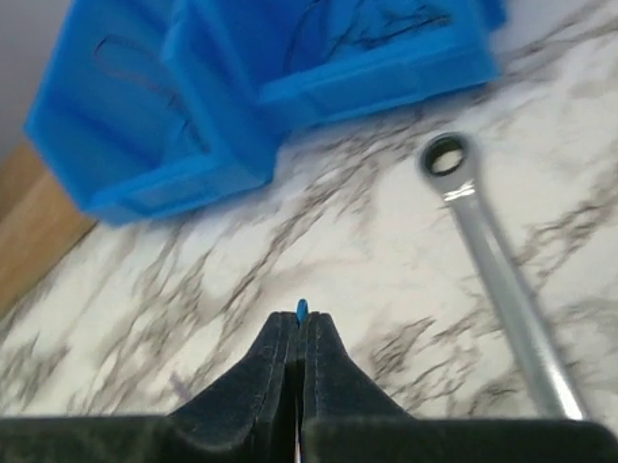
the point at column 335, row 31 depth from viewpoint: 0.406 m
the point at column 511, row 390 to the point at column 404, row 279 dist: 0.082 m
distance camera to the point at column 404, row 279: 0.289 m
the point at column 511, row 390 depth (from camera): 0.234 m
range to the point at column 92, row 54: 0.430 m
